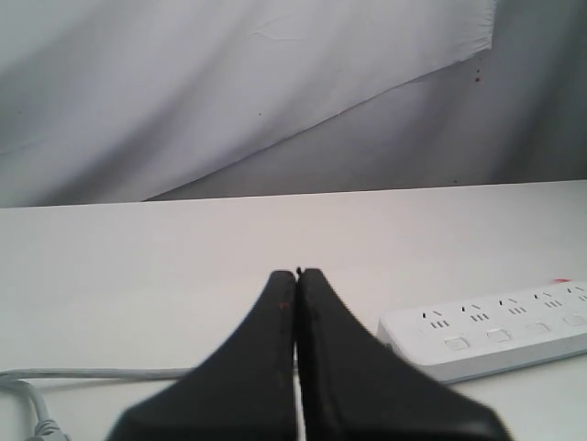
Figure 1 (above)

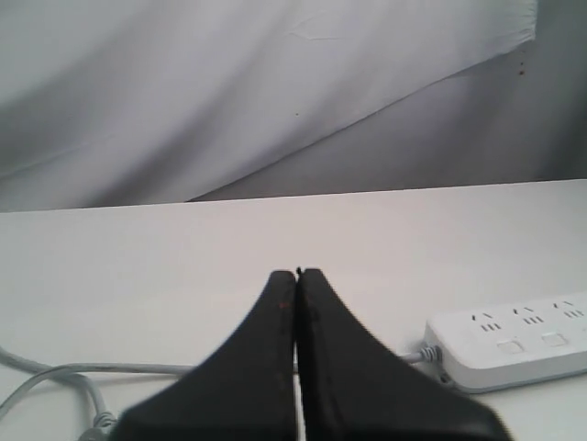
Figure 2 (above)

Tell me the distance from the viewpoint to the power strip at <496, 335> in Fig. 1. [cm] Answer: 38.6 centimeters.
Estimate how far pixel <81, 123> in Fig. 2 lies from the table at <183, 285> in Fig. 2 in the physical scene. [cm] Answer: 42.0 centimeters.
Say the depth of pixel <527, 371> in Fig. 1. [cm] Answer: 38.5 centimeters.
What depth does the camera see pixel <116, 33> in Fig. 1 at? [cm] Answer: 73.1 centimeters.
